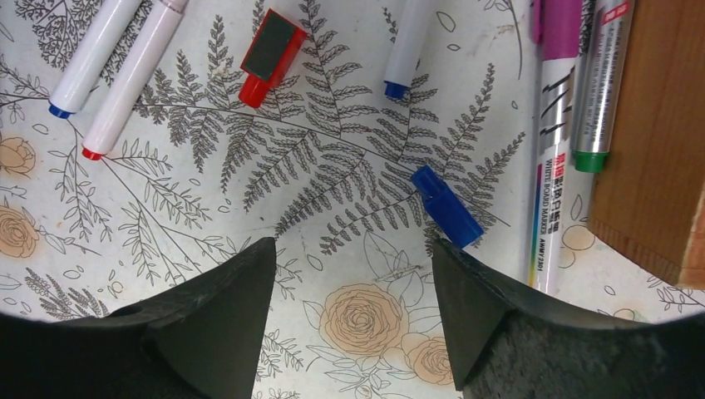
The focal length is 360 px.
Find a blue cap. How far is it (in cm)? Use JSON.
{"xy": [446, 207], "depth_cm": 14.2}
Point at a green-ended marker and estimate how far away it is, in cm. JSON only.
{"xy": [602, 83], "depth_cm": 12.0}
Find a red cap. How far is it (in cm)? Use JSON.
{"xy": [273, 56], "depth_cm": 12.6}
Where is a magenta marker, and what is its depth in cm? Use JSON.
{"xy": [552, 141], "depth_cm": 12.7}
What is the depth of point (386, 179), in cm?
14.7
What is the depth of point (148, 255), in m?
0.168
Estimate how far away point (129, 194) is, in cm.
16.0
